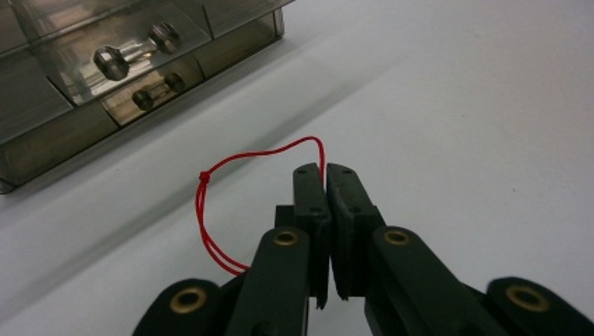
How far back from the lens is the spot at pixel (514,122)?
20.4 cm.

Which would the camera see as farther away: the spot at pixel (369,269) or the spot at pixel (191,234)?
The spot at pixel (191,234).

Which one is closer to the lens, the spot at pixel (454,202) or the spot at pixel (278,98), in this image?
The spot at pixel (454,202).

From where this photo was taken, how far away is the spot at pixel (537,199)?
17.3 cm.

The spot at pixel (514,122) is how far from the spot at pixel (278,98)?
16.5 cm.

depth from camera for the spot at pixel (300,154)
20.0 cm.

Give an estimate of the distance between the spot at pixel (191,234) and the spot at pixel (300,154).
8.2 cm.

